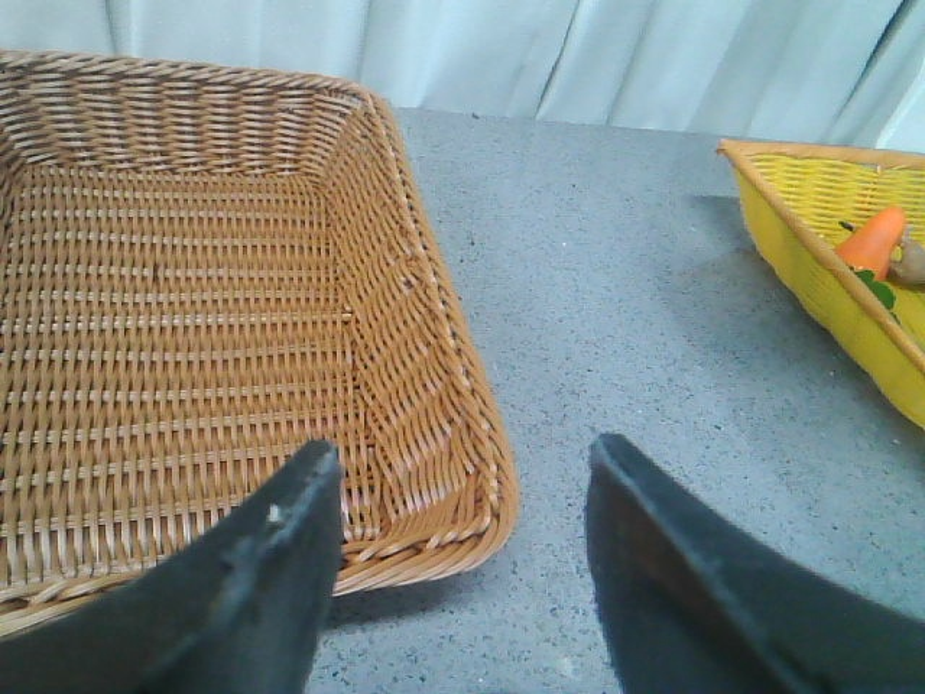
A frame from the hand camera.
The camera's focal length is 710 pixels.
Should the TCP slide left or right to align with the brown basket seen at (229, 295)?
Left.
Along the line the hand is pointing, how far ahead of the fingertips does the brown basket seen at (229, 295) lie? Give it in cm. Round it.
25 cm.
